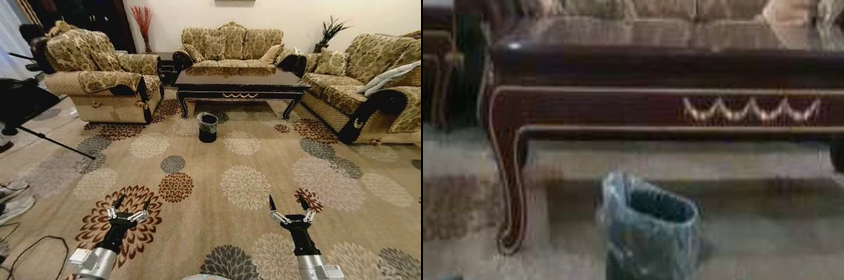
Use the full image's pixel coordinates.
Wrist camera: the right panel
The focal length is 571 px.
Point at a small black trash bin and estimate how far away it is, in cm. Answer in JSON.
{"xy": [649, 266], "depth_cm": 127.4}
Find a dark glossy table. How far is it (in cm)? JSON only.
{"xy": [740, 75], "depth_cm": 178.5}
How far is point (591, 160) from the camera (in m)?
2.63
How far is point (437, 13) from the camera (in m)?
2.85
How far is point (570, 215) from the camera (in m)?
2.07
